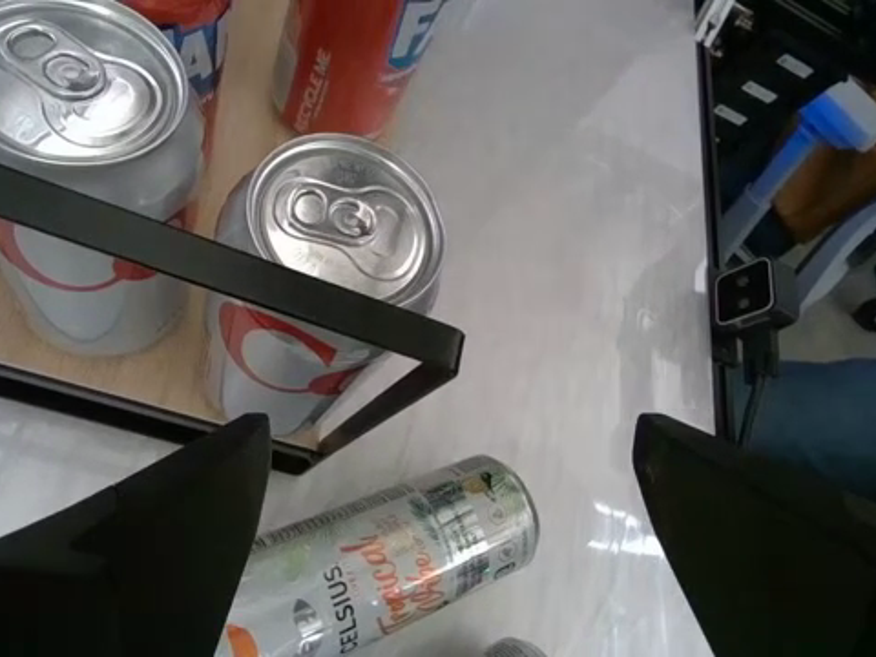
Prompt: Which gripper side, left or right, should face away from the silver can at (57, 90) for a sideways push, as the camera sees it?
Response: Right.

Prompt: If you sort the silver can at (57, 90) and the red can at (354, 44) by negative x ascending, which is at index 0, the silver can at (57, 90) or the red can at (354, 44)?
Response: The red can.

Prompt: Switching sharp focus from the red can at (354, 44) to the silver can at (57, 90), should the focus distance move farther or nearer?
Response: Nearer.

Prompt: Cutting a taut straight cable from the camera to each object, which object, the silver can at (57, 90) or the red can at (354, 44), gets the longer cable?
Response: The red can.

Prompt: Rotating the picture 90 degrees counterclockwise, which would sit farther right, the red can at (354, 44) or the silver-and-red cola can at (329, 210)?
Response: The silver-and-red cola can.

